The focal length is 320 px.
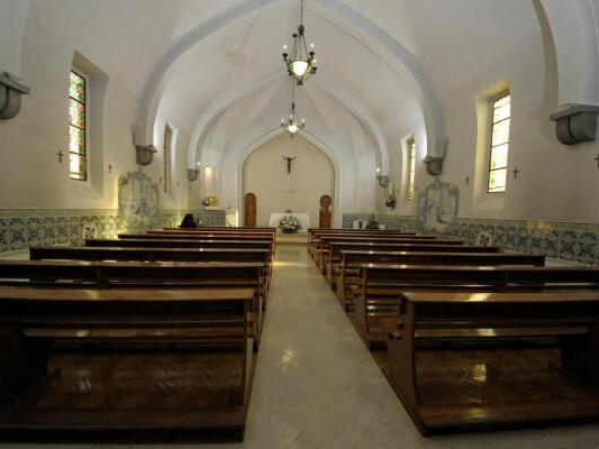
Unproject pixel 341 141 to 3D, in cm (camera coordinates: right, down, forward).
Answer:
(196, -391, 1536)

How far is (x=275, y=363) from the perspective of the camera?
274cm

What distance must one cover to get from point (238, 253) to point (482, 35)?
608 cm

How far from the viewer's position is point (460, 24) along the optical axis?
632cm

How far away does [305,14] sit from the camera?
8.39m

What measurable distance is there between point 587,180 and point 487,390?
353 cm

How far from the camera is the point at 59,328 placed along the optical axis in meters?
2.25

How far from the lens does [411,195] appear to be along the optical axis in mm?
10639

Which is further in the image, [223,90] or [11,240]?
[223,90]

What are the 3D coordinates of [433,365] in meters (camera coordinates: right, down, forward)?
(1.12, 1.18, 2.72)

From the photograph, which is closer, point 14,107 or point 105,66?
point 14,107

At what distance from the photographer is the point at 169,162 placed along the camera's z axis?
10273 millimetres

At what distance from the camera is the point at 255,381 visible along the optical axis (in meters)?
2.45

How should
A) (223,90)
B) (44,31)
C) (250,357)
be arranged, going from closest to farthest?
1. (250,357)
2. (44,31)
3. (223,90)

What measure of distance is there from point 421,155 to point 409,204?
174 cm

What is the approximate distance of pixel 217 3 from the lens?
725 centimetres

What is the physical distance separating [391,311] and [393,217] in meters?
8.01

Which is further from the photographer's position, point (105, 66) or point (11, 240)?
point (105, 66)

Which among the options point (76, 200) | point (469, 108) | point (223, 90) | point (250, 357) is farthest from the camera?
point (223, 90)

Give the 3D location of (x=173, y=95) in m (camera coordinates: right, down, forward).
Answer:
(-3.58, -3.66, 9.20)

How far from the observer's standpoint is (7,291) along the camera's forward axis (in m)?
2.04

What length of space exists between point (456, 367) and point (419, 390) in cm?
55

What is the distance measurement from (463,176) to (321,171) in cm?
991
